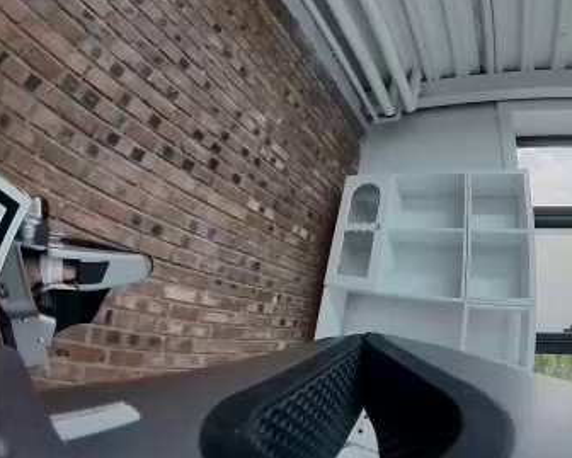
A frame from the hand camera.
From the camera's viewpoint, the farther of point x=441, y=239 and point x=181, y=101 is point x=441, y=239.
Point x=360, y=143 appears at a camera distance of 73 inches.
Checking point x=370, y=286 against point x=385, y=312, the one with less depth is point x=370, y=286.
